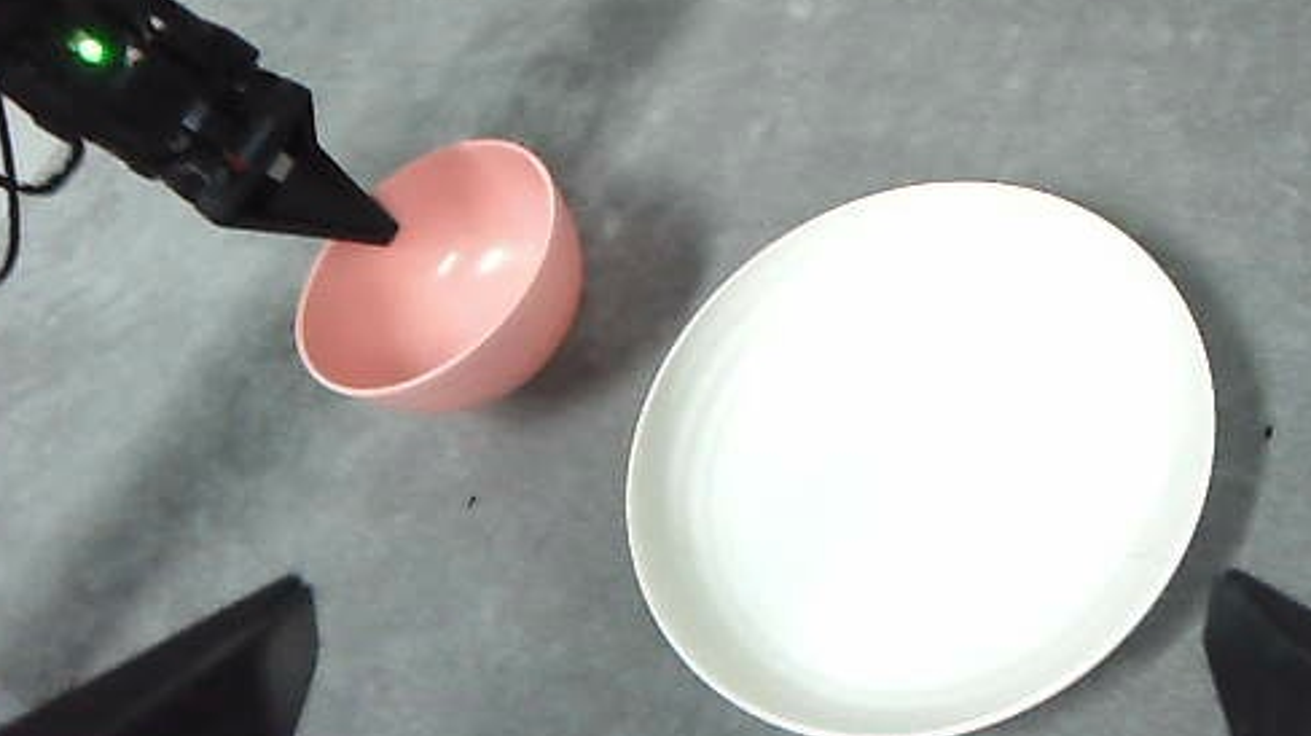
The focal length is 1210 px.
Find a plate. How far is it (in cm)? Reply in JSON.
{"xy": [920, 452], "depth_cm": 41.5}
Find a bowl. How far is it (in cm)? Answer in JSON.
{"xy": [444, 286], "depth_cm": 54.2}
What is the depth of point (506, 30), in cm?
66.8
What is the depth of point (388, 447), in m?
0.532
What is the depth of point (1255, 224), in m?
0.414
